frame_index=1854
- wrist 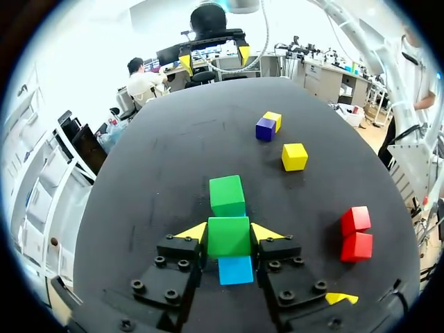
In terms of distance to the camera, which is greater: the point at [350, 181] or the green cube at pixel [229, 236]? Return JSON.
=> {"estimate": "point at [350, 181]"}
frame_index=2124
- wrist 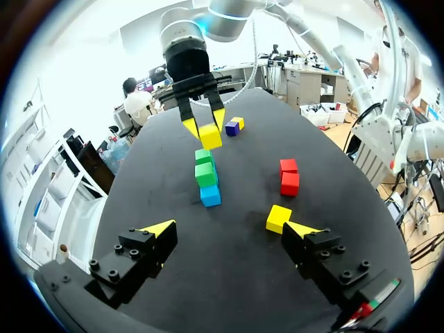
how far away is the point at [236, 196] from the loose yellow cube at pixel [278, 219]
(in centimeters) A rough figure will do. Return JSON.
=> {"estimate_cm": 10}
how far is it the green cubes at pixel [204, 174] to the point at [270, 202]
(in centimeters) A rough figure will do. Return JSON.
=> {"estimate_cm": 13}
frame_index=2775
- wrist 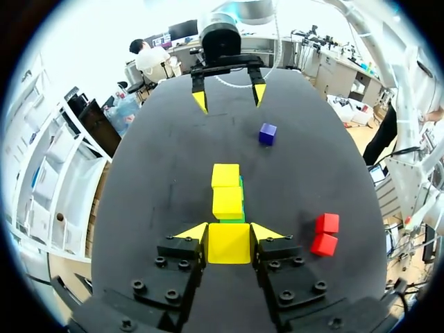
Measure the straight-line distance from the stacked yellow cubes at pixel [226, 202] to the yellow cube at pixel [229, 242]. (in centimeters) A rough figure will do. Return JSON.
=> {"estimate_cm": 6}
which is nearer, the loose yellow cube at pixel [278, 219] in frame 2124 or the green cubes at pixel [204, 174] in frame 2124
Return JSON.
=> {"estimate": "loose yellow cube"}
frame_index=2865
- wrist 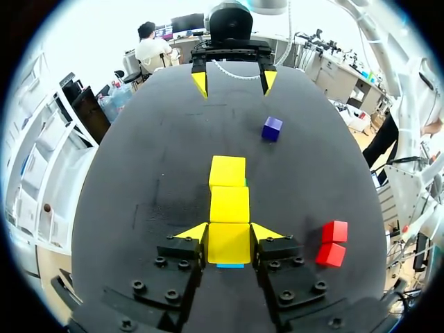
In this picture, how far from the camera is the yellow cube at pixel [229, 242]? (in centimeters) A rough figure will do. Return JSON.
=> {"estimate_cm": 10}
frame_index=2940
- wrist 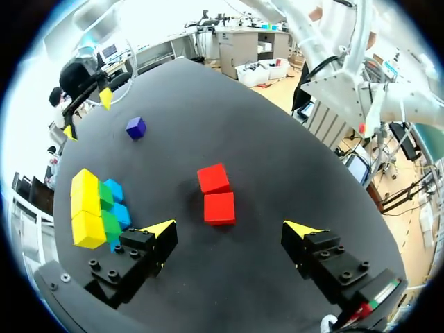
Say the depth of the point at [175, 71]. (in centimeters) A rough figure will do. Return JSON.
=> {"estimate_cm": 42}
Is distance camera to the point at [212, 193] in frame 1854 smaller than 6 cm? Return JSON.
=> {"estimate": false}
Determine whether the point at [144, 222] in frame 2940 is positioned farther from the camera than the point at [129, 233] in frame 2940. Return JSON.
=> {"estimate": true}
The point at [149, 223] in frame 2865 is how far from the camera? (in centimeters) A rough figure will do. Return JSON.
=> {"estimate_cm": 18}
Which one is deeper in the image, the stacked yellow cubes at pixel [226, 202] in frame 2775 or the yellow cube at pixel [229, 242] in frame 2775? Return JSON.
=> {"estimate": "stacked yellow cubes"}
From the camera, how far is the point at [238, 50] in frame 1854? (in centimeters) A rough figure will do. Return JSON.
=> {"estimate_cm": 20}
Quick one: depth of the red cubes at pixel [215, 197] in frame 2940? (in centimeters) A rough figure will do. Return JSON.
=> {"estimate_cm": 16}
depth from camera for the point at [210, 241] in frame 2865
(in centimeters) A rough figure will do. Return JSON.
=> {"estimate_cm": 10}
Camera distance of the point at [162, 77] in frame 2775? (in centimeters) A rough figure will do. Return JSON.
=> {"estimate_cm": 152}
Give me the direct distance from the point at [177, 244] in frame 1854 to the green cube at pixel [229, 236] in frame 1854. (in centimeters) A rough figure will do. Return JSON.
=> {"estimate_cm": 4}
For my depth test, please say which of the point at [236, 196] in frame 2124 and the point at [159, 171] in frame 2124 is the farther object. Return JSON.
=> {"estimate": "point at [159, 171] in frame 2124"}
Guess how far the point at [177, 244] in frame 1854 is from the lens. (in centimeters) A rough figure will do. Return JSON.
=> {"estimate_cm": 7}
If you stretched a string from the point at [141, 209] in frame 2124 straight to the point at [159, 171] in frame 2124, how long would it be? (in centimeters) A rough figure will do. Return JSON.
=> {"estimate_cm": 12}
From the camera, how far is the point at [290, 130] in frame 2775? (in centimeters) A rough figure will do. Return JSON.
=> {"estimate_cm": 32}
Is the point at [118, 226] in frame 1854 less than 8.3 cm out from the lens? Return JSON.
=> {"estimate": false}
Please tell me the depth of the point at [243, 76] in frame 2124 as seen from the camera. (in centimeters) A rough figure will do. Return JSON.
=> {"estimate_cm": 243}
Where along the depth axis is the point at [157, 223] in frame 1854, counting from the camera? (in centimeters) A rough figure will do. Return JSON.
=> {"estimate_cm": 18}
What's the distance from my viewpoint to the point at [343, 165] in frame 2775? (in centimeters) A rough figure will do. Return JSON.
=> {"estimate_cm": 26}
